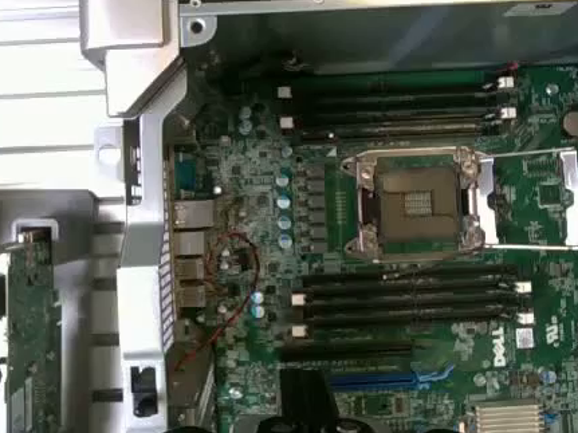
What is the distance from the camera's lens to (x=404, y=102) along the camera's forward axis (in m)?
0.364

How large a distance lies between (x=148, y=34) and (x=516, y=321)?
294 millimetres

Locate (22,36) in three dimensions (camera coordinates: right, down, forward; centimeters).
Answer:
(-19.7, -13.2, 36.9)

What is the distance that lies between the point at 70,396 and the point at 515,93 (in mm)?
376

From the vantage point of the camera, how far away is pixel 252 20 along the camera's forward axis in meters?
0.222

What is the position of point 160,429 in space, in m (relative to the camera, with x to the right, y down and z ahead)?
(-0.051, 0.084, 0.209)

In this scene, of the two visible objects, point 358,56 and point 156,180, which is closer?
point 156,180

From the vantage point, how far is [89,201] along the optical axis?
37.1 cm

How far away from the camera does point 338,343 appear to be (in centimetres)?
36.5

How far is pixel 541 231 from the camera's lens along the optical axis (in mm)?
373

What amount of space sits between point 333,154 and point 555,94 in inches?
6.36

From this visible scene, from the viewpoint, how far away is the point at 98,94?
373 mm

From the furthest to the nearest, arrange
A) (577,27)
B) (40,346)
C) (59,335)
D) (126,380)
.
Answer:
(59,335) → (40,346) → (577,27) → (126,380)

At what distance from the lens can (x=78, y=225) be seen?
35.9cm

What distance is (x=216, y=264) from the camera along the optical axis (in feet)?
1.178

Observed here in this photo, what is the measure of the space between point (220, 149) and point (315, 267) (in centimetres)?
10.4

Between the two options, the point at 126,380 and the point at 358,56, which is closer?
the point at 126,380
